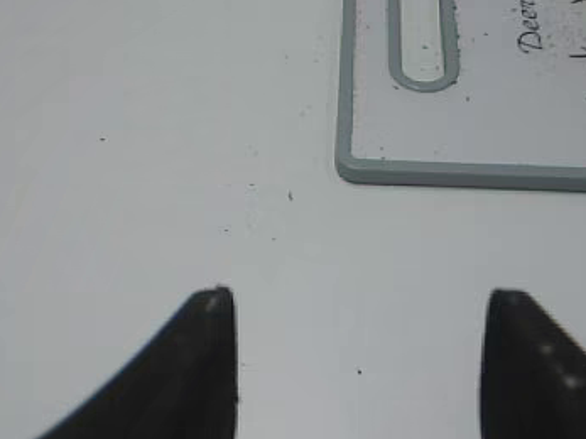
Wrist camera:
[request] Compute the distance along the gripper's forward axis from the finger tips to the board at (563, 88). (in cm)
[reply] 34.1 cm
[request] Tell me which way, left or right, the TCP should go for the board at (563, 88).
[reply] right
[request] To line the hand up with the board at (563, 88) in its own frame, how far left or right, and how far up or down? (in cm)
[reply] right: 11.8 cm, then down: 6.7 cm
